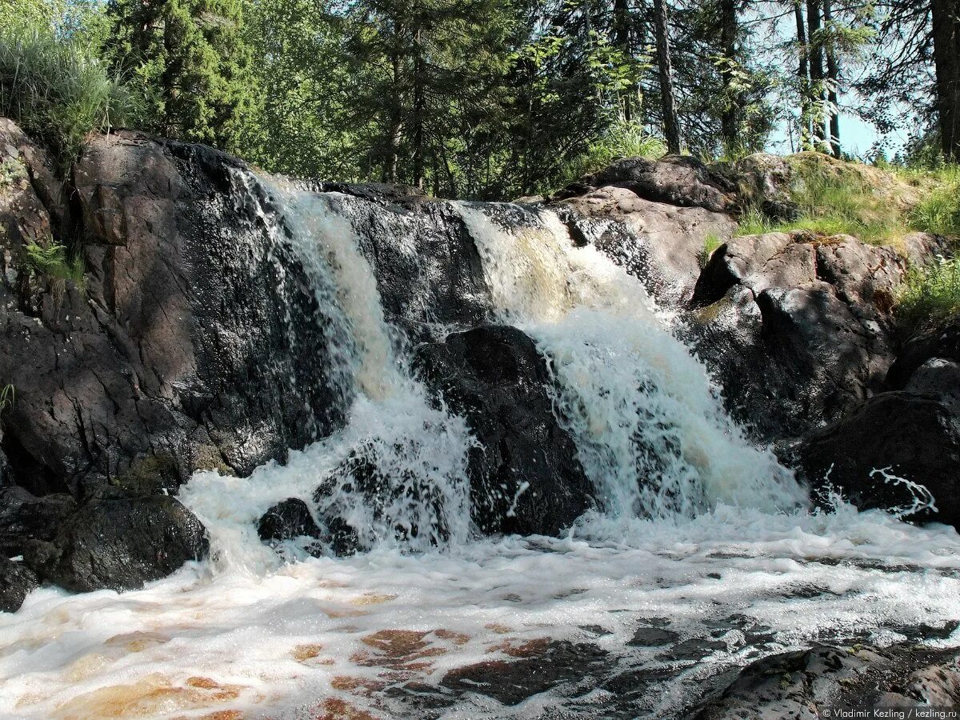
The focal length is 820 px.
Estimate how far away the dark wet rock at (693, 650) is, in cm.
358.8
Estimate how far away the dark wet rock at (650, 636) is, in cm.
379.5
